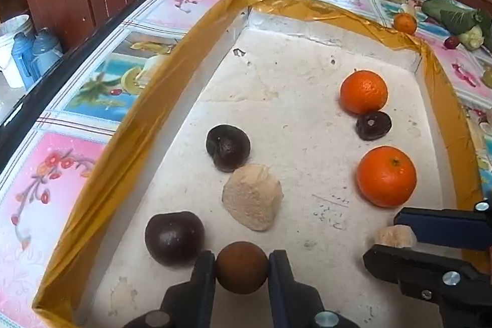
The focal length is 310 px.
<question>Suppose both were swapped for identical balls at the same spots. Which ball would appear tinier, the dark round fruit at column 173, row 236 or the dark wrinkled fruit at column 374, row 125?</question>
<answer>the dark wrinkled fruit</answer>
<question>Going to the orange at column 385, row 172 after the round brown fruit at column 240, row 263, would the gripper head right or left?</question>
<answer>right</answer>
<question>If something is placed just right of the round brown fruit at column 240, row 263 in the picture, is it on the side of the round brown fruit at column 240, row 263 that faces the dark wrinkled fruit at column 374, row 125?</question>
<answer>yes</answer>
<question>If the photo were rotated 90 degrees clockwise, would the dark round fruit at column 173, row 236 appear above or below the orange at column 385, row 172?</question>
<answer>above</answer>
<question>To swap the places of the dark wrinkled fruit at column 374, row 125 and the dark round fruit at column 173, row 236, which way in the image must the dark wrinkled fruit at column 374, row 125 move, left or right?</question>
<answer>left</answer>
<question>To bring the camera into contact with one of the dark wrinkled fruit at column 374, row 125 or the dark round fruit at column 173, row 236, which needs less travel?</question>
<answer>the dark round fruit</answer>
